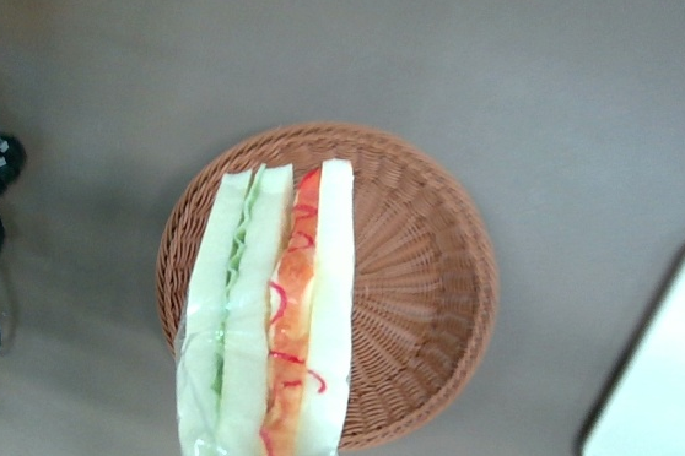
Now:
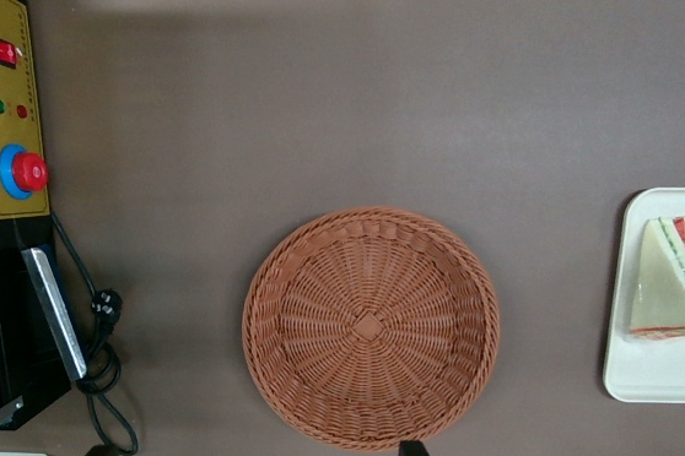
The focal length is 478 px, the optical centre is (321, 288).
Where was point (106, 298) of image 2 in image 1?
[0, 145]
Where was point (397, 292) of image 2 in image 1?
[374, 258]
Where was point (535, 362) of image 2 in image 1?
[511, 398]
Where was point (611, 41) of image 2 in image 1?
out of view
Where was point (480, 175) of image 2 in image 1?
[529, 144]
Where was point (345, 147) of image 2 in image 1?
[371, 47]
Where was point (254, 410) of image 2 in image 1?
[155, 347]
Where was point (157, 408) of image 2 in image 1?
[37, 307]
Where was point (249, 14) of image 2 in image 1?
out of view
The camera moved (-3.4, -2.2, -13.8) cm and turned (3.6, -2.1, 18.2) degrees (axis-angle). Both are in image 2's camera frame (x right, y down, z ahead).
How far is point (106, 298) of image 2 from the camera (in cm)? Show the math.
In image 1: (0, 145)
Lens distortion: small
Corrected for the turn = (0, 145) rotated by (-3.6, 2.1, -18.2) degrees = (5, 280)
Shift in x = 5 - 106 = -101 px
Pixels from centre = 5 - 321 = -316 px
Depth = (focal length · move right - pixels from centre · move ahead) / shift = (478 · (-3.4) - (-316) · (-13.8)) / (-101) = (-1625.2 - 4360.8) / (-101) = -5986 / (-101) = 59.3 cm
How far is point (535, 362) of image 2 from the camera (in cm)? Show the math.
In image 1: (511, 398)
Lens distortion: small
Corrected for the turn = (511, 398) rotated by (-3.6, 2.1, -18.2) degrees = (564, 362)
Shift in x = 564 - 535 = 29 px
Pixels from centre = 564 - 321 = 243 px
Depth = (focal length · move right - pixels from centre · move ahead) / shift = (478 · (-3.4) - 243 · (-13.8)) / 29 = (-1625.2 - (-3353.4)) / 29 = 1728.2 / 29 = 59.6 cm
